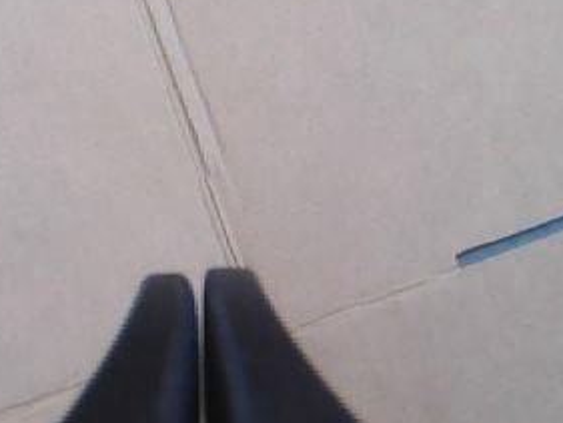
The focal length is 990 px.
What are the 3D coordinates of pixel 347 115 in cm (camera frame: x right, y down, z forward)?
(1.9, -2.8, 29.3)

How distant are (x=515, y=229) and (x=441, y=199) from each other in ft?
0.069

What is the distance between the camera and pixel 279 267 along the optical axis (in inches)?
11.27

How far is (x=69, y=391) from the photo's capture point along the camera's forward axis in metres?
0.281

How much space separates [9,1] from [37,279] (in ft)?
0.292

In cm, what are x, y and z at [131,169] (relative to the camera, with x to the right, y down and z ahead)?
(-4.5, -1.2, 29.2)

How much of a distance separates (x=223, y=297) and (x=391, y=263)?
7.09 inches

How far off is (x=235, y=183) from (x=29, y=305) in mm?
69

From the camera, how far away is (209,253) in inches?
11.32

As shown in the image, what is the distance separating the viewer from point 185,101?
11.64 inches

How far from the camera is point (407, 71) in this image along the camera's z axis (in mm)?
295

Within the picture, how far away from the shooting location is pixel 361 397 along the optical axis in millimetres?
279

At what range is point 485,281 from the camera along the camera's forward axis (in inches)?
11.15

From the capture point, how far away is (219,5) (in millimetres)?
300

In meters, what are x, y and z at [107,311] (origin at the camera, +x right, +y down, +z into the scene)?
(-0.050, 0.029, 0.285)

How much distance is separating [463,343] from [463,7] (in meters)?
0.098

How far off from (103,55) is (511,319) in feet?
0.459

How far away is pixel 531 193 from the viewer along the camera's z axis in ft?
0.942
